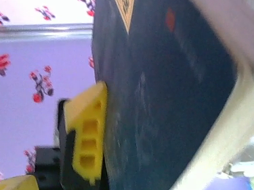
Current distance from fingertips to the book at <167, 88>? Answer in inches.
approx. 1.4 inches
